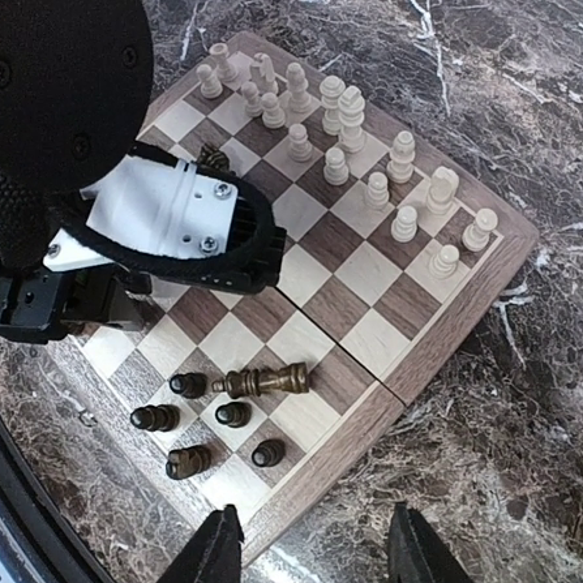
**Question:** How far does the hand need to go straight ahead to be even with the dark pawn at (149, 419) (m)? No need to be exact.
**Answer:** 0.11 m

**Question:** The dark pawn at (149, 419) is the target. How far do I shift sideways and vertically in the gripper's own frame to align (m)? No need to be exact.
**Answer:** Left 0.09 m; down 0.06 m

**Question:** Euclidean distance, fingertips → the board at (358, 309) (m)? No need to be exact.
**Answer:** 0.18 m

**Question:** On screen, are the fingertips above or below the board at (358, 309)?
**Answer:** Below

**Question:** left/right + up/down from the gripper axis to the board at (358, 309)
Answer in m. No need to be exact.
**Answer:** Right 0.03 m; down 0.03 m

